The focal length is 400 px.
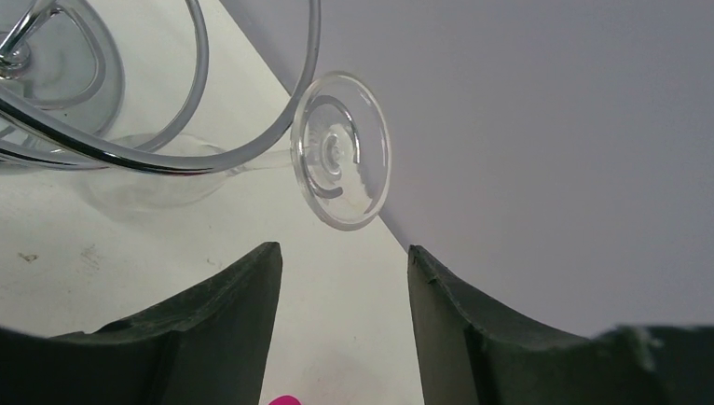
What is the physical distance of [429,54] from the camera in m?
0.364

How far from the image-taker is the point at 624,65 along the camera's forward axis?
0.301 m

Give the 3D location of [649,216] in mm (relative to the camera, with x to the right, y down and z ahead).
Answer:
(299, 15, 408)

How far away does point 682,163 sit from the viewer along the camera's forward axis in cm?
34.5

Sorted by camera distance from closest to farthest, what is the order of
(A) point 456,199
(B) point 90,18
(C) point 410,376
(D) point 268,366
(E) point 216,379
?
(E) point 216,379
(B) point 90,18
(D) point 268,366
(A) point 456,199
(C) point 410,376

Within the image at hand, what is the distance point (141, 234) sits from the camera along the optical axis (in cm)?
34.0

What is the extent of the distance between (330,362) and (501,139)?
343mm

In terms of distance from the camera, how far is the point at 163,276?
35.4cm

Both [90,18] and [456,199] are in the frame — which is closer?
[90,18]

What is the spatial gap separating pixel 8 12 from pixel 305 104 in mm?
242

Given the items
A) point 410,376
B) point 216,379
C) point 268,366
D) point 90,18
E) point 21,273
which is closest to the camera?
point 216,379

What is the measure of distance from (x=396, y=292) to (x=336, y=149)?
1.646 ft

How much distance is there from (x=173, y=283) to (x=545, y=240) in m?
0.430

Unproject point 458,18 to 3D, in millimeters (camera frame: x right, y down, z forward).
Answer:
(82, -149, 326)

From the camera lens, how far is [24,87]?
0.863 feet

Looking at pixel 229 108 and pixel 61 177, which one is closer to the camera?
pixel 61 177

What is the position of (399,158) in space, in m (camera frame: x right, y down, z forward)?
(0.052, -0.054, 0.497)

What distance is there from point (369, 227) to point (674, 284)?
0.382 m

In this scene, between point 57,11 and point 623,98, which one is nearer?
point 57,11

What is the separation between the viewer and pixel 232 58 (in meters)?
0.410

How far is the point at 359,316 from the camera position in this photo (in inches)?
22.37

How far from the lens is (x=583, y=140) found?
368mm

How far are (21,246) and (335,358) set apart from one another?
0.367 metres
